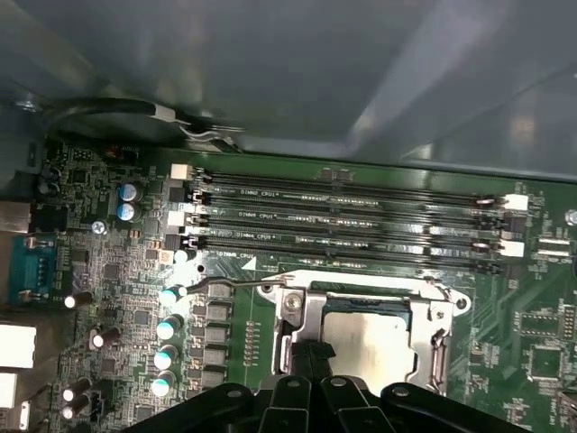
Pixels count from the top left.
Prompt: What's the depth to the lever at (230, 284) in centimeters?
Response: Along the camera's viewing axis, the lever at (230, 284) is 17.0 cm out.

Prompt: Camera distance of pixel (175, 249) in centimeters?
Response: The depth at pixel (175, 249) is 15.3 cm.

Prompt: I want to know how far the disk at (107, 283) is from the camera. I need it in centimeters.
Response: I don't see the disk anywhere in the frame.

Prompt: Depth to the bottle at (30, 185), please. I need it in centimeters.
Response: I'd need a view that shows the bottle, and this one doesn't.

